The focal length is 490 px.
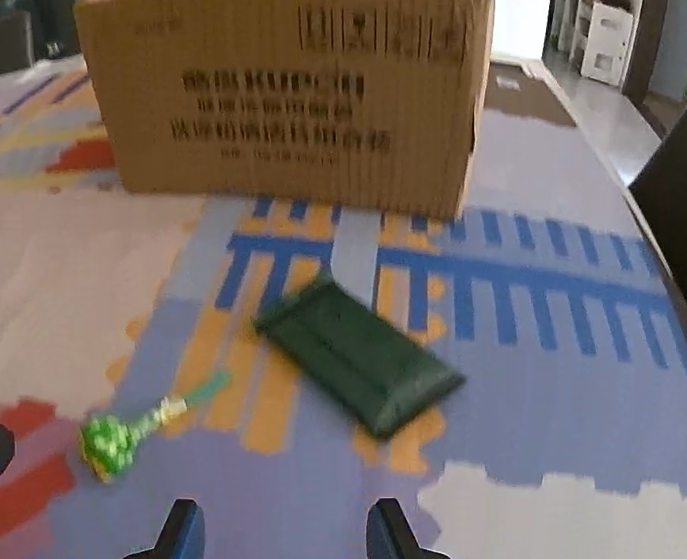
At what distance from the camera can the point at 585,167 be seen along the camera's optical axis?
0.381 meters

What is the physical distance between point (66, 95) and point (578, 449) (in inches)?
25.52

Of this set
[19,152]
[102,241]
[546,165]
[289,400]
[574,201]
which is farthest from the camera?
[19,152]

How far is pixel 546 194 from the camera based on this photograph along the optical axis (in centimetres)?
34.1

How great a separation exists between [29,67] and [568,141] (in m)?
0.846

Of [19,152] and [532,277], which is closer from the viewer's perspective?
[532,277]

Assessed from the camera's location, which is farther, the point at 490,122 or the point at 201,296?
the point at 490,122

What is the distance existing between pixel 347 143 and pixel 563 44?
4.017m

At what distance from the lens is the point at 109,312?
24.4 centimetres

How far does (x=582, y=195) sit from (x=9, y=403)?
403 mm

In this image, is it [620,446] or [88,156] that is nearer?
[620,446]

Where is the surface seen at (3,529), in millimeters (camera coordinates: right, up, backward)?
(-145, -101, -151)

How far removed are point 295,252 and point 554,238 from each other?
168mm

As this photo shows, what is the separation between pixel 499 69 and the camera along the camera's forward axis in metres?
0.570

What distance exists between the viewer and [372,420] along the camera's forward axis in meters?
0.193

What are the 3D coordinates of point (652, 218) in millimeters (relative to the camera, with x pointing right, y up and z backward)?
(503, 125, -683)

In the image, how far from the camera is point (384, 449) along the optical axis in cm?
19.1

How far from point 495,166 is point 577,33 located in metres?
3.624

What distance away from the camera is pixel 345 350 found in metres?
0.214

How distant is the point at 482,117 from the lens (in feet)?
1.433

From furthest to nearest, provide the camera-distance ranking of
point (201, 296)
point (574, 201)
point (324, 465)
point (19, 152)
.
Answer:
point (19, 152) → point (574, 201) → point (201, 296) → point (324, 465)

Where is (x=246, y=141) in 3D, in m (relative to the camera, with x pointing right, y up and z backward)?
(-0.056, 0.085, -0.285)

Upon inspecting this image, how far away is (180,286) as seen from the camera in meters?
0.259
